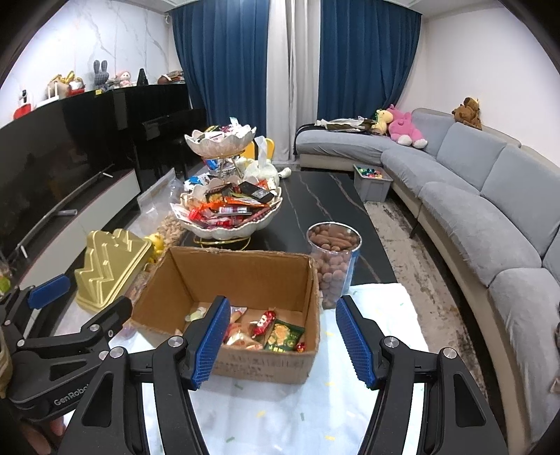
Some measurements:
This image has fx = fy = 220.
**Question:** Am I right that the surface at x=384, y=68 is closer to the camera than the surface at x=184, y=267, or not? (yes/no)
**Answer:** No

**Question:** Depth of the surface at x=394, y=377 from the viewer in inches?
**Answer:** 2.4

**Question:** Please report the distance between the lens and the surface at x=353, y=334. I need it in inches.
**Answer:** 3.8

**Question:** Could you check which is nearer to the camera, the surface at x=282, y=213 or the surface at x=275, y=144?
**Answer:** surface at x=282, y=213

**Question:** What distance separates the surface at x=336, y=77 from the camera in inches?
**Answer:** 72.7

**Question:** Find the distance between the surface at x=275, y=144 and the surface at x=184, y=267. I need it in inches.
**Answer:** 90.3

